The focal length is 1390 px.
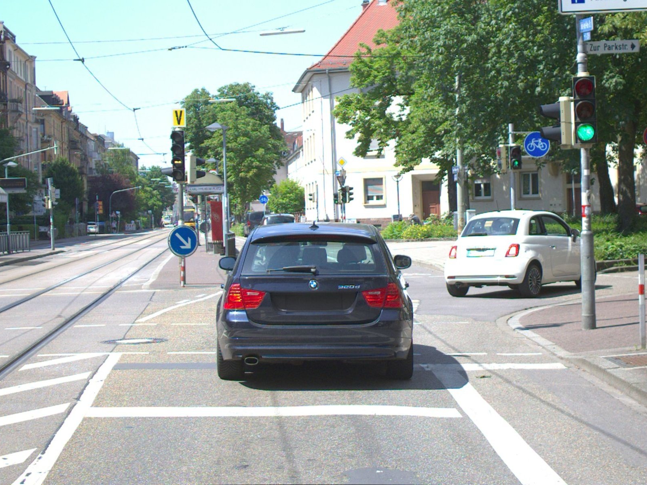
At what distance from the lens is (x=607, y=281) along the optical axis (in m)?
27.6

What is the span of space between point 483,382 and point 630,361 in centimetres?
152

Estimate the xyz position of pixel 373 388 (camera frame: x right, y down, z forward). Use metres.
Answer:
(0.43, 1.24, 11.85)

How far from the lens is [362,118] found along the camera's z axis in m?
77.7

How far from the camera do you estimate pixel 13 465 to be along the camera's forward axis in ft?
27.4

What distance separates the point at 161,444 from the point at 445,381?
4109mm

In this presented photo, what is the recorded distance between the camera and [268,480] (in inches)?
313

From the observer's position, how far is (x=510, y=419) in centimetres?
1029

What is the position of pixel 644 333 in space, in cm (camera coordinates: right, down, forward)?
(371, 104, 1607)

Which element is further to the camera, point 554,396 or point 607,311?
point 607,311

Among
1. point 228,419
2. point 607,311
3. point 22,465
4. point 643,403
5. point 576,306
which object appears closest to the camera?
point 22,465

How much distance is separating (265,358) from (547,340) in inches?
222

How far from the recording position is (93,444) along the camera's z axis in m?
9.14

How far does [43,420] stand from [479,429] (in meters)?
3.17

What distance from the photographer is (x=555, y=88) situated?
1384 inches

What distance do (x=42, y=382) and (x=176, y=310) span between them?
30.1 feet

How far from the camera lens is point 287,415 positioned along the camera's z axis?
10.4 metres

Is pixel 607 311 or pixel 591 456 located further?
pixel 607 311

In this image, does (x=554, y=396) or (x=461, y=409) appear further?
(x=554, y=396)

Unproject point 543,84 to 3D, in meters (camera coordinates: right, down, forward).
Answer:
(5.74, -4.10, 36.14)

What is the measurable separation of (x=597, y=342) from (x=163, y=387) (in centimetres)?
572

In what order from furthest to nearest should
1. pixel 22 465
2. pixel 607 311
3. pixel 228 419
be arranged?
pixel 607 311 → pixel 228 419 → pixel 22 465

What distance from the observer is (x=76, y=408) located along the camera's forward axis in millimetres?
10781
